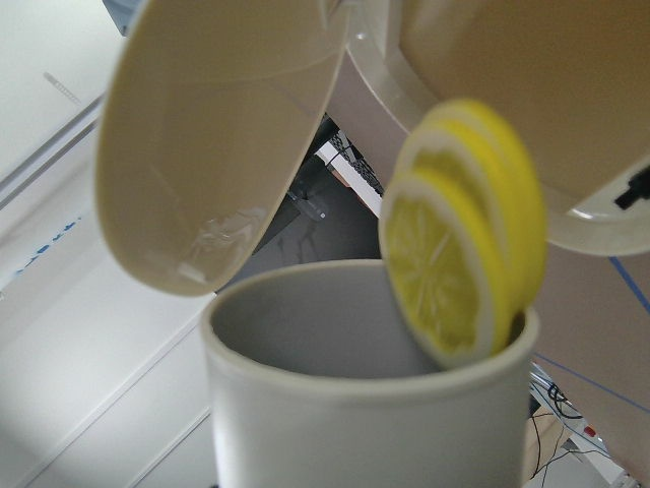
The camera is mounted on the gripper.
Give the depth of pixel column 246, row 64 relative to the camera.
11.8 cm
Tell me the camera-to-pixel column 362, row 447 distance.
8.3 cm
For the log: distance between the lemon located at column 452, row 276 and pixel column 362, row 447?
5.5 cm
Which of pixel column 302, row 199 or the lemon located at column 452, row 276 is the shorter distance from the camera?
the lemon located at column 452, row 276
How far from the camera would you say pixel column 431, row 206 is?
12.4 cm
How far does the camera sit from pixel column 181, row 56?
9.3 cm
